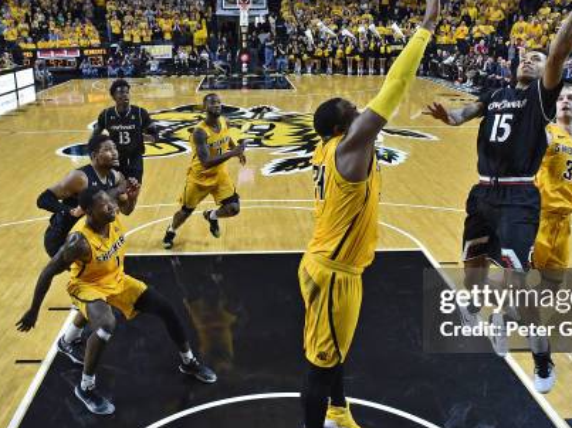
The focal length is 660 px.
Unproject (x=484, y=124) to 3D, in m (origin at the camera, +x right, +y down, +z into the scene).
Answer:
(1.21, -0.55, 3.90)

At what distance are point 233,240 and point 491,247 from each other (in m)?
3.95

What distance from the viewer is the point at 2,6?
2825 centimetres

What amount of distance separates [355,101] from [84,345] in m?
14.3

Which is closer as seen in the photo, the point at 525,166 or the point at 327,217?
the point at 327,217

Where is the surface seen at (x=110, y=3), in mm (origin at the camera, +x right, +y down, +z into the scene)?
(-7678, -9261, 29597)

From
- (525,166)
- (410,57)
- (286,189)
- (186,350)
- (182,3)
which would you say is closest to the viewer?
(410,57)

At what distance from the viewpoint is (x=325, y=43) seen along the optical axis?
27516mm

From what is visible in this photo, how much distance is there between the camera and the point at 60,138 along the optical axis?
14.1 metres

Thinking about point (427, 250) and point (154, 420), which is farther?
point (427, 250)

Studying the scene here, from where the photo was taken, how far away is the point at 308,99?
1866cm

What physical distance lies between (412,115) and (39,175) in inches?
358

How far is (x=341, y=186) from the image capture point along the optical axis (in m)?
3.04

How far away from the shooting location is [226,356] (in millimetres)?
4889

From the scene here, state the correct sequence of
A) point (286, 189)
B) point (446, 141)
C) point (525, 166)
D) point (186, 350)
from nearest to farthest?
point (525, 166) → point (186, 350) → point (286, 189) → point (446, 141)

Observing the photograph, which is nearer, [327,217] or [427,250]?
[327,217]

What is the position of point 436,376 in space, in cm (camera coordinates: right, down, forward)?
(105, 113, 452)

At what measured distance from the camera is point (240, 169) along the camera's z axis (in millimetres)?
10979

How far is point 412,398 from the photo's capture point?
4256 millimetres

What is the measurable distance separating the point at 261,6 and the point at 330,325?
87.6ft

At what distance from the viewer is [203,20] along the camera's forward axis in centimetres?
2914

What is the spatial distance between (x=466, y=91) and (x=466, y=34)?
6623mm

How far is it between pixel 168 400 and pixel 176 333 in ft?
1.40
